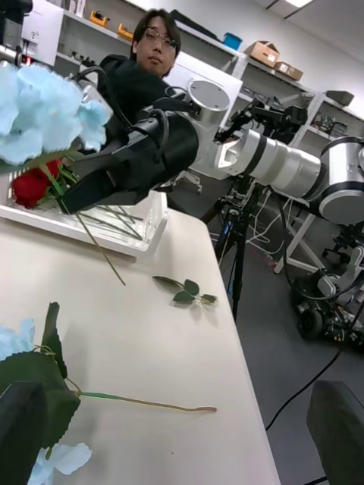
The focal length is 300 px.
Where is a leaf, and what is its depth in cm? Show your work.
Position in the image: (51, 337)
Edges: (42, 342), (59, 340)
Apparent span = √((59 − 42)² + (342 − 340)²) = 17 px
Real span ≈ 1.7 cm
Depth = focal length × real span / apparent span = 300 × 1.7 / 17 = 30.0 cm
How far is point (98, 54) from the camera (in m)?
4.85
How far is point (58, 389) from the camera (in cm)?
28.0
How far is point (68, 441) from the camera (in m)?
0.32
